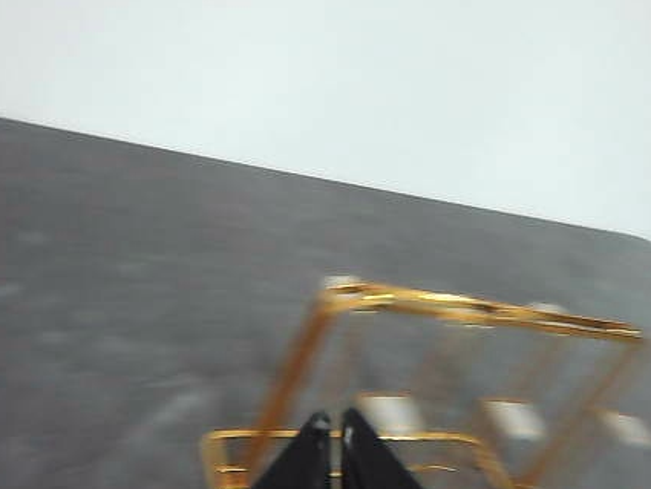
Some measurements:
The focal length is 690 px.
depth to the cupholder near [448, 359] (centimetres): 67
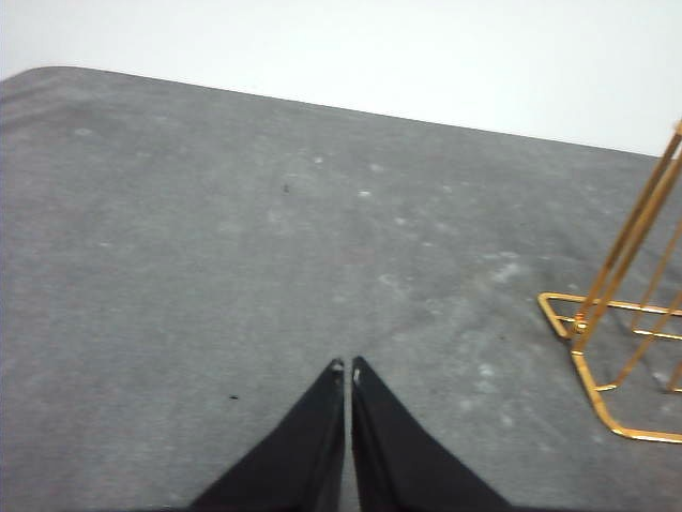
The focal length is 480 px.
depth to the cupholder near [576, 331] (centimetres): 34
